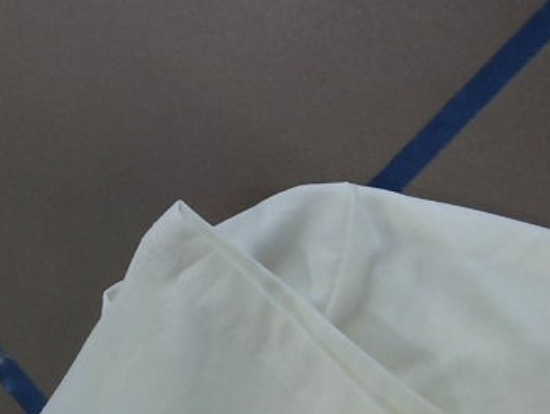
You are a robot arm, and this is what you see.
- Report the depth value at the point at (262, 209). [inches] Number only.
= 10
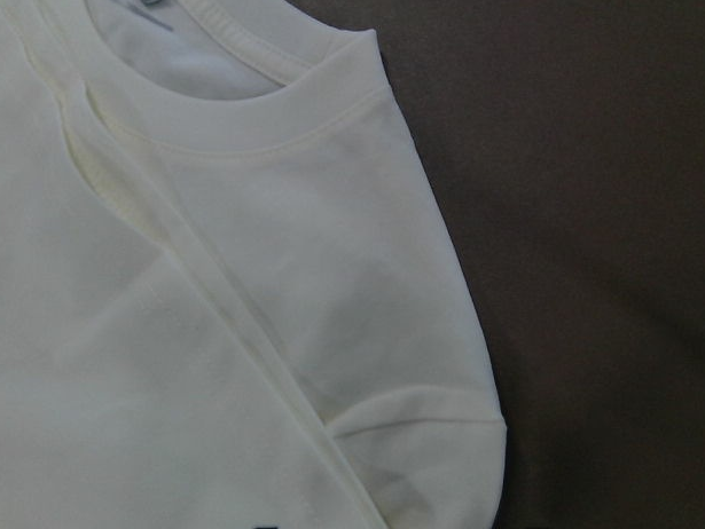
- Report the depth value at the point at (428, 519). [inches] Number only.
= 6
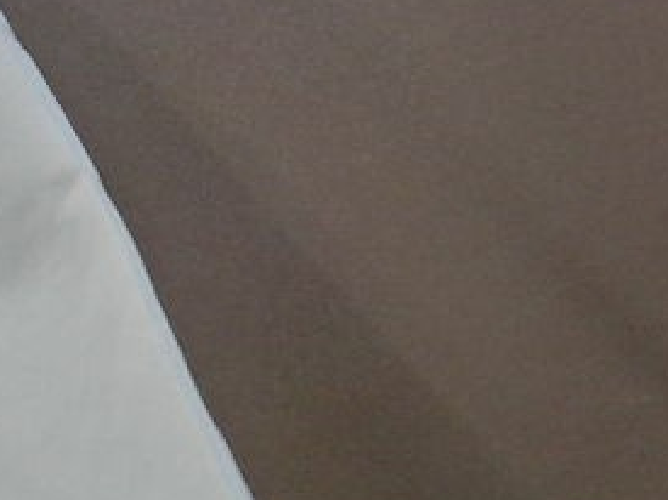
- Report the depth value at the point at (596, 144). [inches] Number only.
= 8
